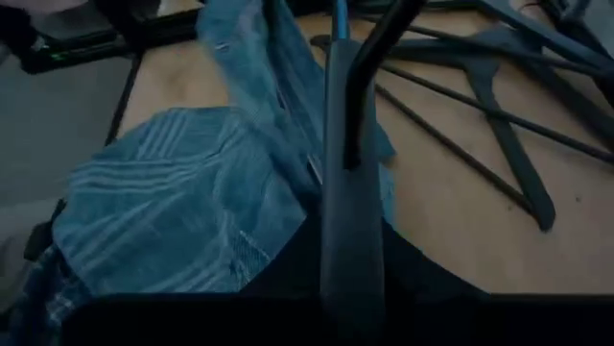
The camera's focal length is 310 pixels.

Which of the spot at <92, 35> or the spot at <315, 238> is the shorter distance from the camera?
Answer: The spot at <315, 238>.
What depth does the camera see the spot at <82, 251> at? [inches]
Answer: 13.4 inches.
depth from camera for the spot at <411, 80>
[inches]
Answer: 18.5 inches.
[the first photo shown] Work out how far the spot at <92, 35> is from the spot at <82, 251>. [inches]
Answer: 22.4 inches.
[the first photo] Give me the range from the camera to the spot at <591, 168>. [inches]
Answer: 14.2 inches.
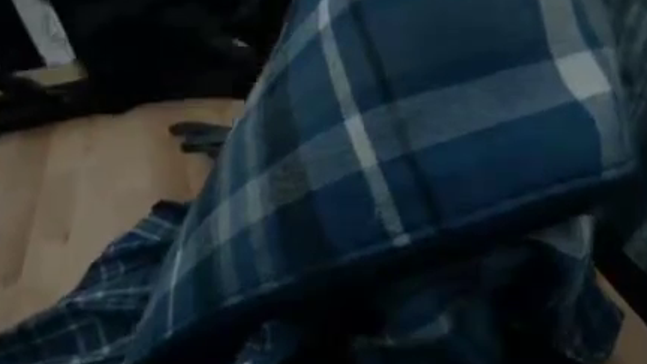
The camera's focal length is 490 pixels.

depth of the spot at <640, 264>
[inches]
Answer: 16.3 inches.
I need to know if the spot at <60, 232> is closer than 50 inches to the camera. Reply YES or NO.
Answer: YES.
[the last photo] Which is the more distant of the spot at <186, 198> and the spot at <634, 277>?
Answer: The spot at <186, 198>.
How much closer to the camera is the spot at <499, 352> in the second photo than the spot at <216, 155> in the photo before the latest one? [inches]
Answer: 13.8 inches.
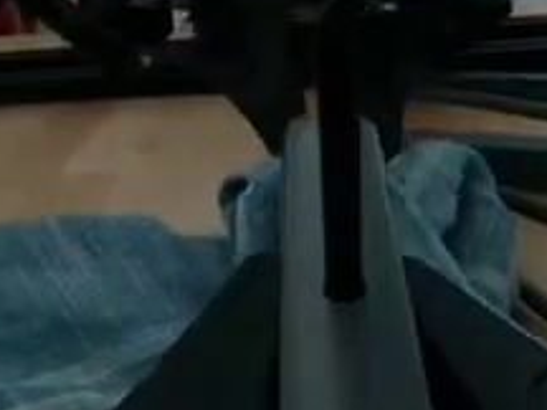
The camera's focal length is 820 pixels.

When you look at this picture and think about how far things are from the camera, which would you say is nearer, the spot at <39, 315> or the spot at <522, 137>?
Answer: The spot at <39, 315>.
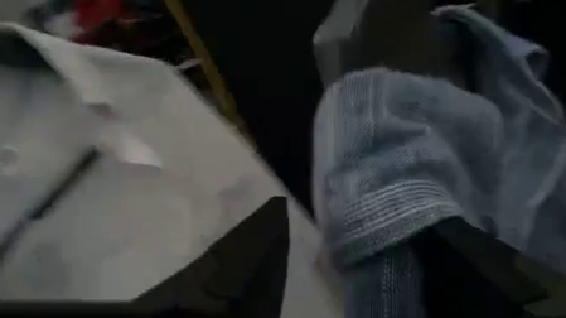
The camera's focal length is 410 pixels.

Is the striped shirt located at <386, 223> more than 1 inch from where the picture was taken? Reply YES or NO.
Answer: YES.
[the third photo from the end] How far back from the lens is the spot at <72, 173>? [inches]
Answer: 23.8 inches.
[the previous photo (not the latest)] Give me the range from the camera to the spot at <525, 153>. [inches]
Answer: 17.4 inches.
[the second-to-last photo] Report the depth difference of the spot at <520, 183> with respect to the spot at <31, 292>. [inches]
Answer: 4.8 inches.
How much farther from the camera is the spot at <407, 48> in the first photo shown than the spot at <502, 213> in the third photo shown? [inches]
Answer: 5.7 inches.
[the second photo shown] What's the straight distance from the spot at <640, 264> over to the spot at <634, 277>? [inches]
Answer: 0.6 inches.
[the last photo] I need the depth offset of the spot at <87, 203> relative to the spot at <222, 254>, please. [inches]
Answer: 7.6 inches.
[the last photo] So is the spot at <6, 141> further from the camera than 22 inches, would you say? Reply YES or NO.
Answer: NO.
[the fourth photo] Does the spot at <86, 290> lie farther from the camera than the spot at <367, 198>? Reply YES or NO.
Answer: YES.
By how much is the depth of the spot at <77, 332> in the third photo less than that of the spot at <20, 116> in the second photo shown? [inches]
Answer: 14.4 inches.
